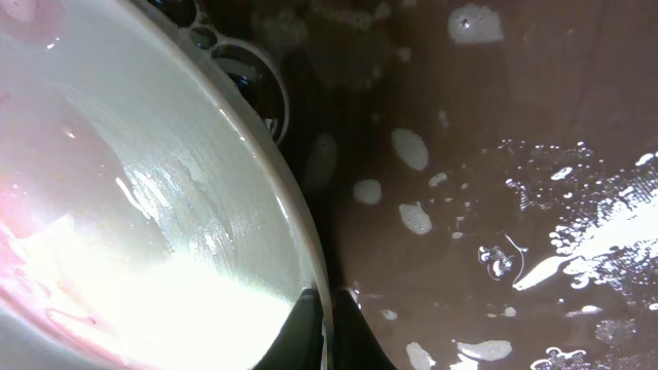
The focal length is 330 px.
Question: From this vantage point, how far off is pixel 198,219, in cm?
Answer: Approximately 9.7 cm

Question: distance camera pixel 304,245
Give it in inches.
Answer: Approximately 3.6 in

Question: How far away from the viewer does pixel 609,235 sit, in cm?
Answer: Approximately 7.2 cm

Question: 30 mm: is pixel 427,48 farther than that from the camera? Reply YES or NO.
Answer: YES

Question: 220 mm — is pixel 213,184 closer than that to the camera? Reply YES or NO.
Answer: YES

